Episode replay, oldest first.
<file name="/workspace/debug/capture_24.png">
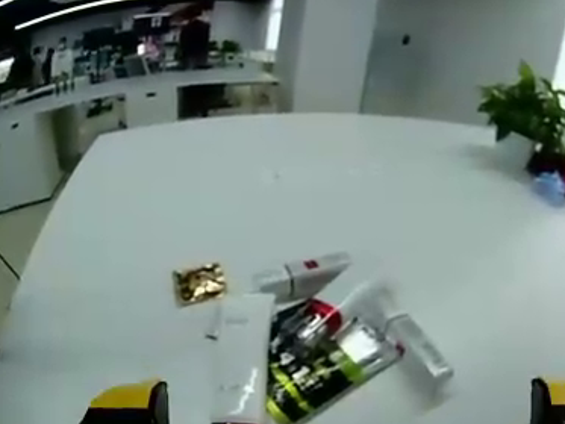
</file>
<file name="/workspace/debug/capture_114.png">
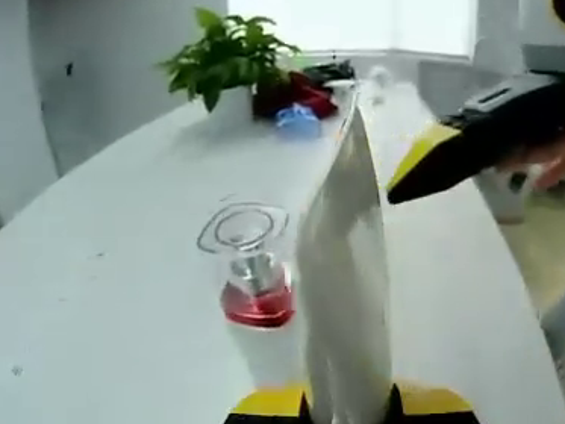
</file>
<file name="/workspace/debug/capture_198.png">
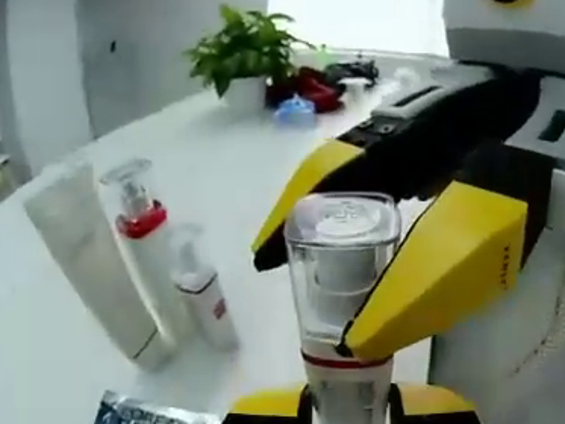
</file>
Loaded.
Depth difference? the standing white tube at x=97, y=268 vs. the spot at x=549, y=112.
It's 4.8 inches farther away.
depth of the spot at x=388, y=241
2.8 inches or so.
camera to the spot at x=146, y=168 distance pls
Somewhere near 8.9 inches.
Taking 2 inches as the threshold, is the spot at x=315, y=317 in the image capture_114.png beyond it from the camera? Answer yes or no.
Yes
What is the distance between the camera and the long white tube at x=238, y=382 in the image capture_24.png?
Its depth is about 9.2 inches.
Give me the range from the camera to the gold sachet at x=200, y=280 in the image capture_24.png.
The depth is 15.0 inches.
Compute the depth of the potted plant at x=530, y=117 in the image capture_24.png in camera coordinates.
The potted plant at x=530, y=117 in the image capture_24.png sits about 28.8 inches away.
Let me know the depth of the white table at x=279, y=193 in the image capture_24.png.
Estimated at 23.4 inches.
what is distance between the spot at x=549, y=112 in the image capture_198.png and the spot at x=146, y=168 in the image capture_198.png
9.5 inches
